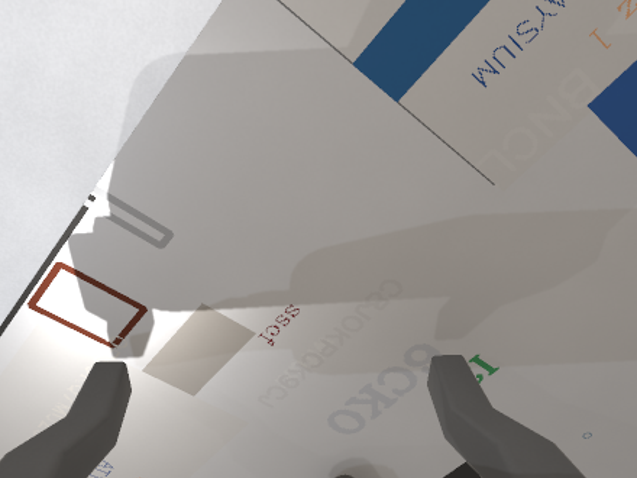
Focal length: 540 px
### depth check: the surface at (393,468) beyond the surface at (582,18)?
Yes.

### How far is the surface at (52,232) from where the picture was taken? A rough figure will do.
Approximately 13 centimetres.

### Let me know the depth of the surface at (123,136). A rough figure will do.
Approximately 12 centimetres.

### In terms of depth, which comes first from the camera: the surface at (200,438) or the surface at (0,105)?
The surface at (0,105).

### Checking: how far is the surface at (393,468) from the surface at (200,438)? A rough figure will do.
Approximately 7 centimetres.

